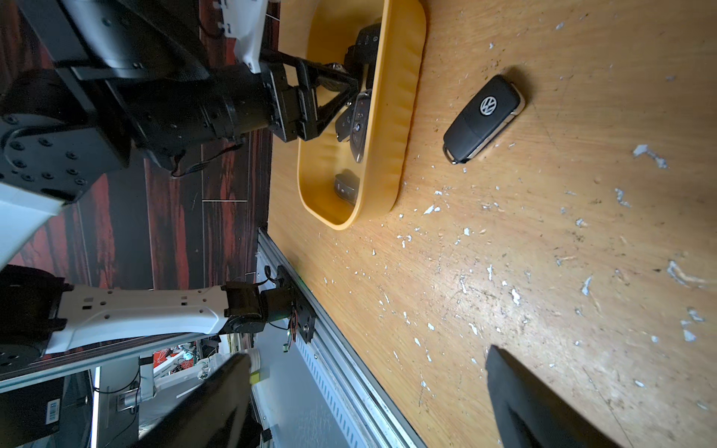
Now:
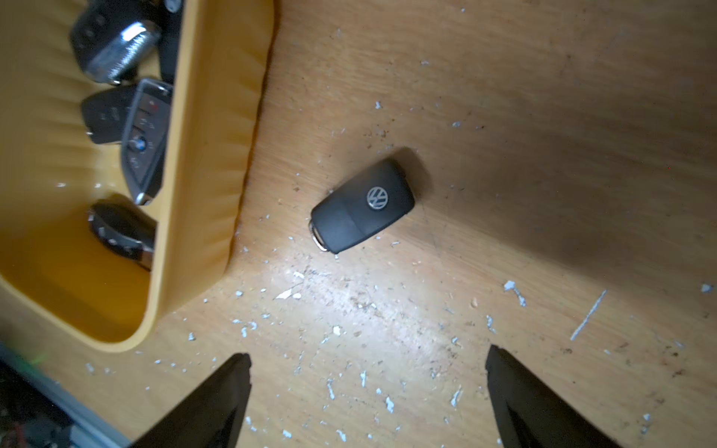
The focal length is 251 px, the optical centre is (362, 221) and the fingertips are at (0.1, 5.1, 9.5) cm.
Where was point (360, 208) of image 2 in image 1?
[476, 119]
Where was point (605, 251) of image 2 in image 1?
out of view
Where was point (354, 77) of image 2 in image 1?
[472, 36]
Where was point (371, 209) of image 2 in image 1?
[484, 116]
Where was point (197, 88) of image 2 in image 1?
[383, 73]
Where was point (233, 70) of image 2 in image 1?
[401, 61]
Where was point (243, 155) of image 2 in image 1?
[408, 117]
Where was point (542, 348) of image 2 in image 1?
[701, 214]
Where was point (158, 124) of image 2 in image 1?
[365, 112]
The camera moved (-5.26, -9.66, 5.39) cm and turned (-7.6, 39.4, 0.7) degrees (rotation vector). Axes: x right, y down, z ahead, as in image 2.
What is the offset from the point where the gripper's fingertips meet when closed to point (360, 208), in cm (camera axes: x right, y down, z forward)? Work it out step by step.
Match in image 1: (476, 119)
Lens distortion: small
Corrected for the turn = (476, 119) rotated by (7.6, -39.4, -0.7) degrees = (294, 84)
Disparity in y = 84 - 208 = -124 px
Pixels from centre = 84 - 221 = -137 px
Depth = (focal length * move down - pixels from centre * move ahead) / disparity = (251 * (-9.66) - (-137) * 5.39) / (-124) = (-2424.66 - (-738.43)) / (-124) = -1686.23 / (-124) = 13.6 cm
Right of the camera = (x - centre x) * depth / focal length = (360 - 362) * 13.6 / 251 = -0.1 cm
Down from the camera = (y - centre y) * depth / focal length = (208 - 221) * 13.6 / 251 = -0.7 cm
Offset = (right, down, depth) - fingertips = (-0.1, -0.7, 13.6) - (0.1, 5.1, 9.5) = (-0.2, -5.8, 4.1) cm
If I closed now, would that point be between the fingertips? no
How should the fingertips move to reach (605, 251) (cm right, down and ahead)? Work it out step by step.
Match in image 1: out of view, so can't triangulate
Estimated depth ~ 13.1 cm
Right of the camera = (x - centre x) * depth / focal length = (605 - 362) * 13.1 / 251 = 12.7 cm
Down from the camera = (y - centre y) * depth / focal length = (251 - 221) * 13.1 / 251 = 1.6 cm
Offset = (right, down, depth) - fingertips = (12.7, 1.6, 13.1) - (0.1, 5.1, 9.5) = (12.6, -3.5, 3.6) cm
If I closed now, would that point be between the fingertips? no
